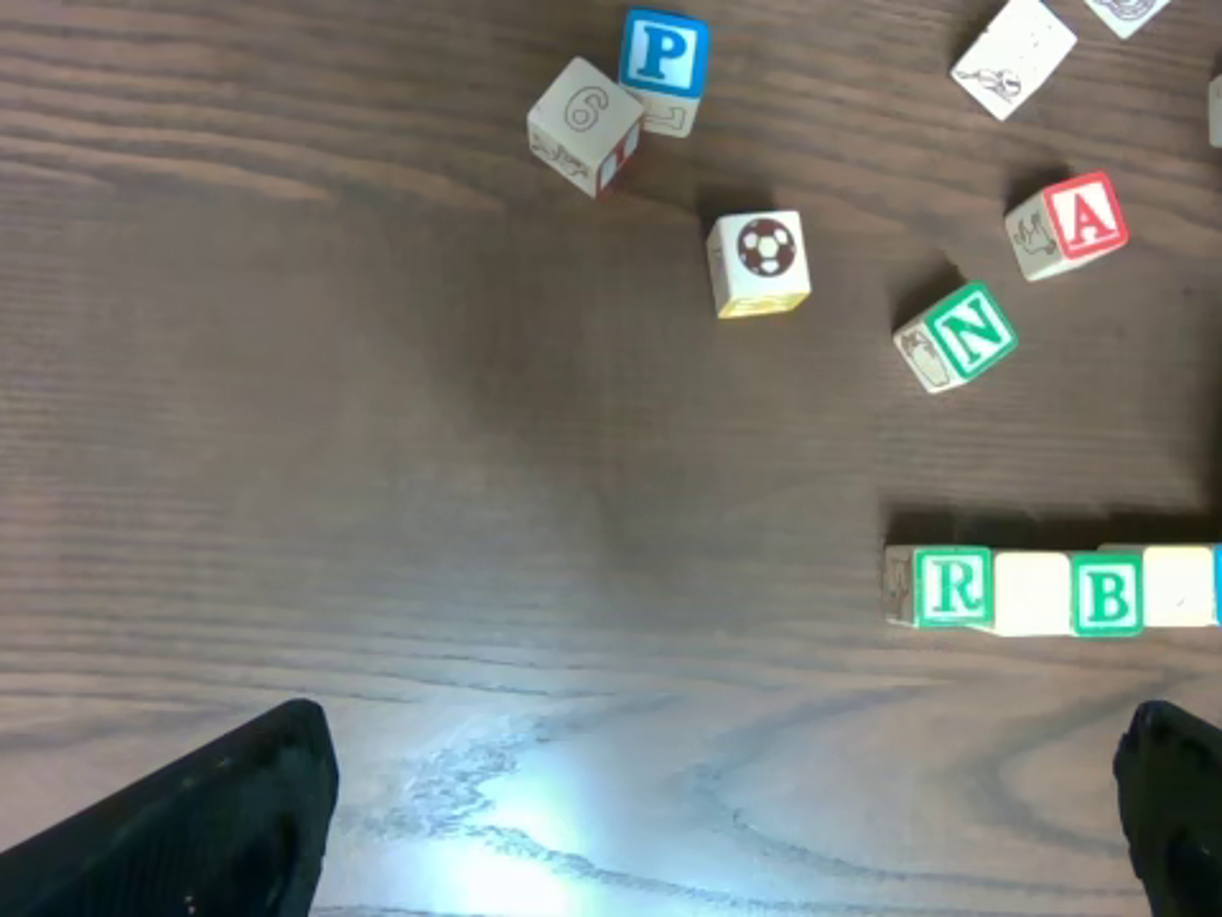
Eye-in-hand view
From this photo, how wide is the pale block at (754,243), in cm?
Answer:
around 3 centimeters
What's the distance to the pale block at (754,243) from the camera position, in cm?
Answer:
around 29 centimeters
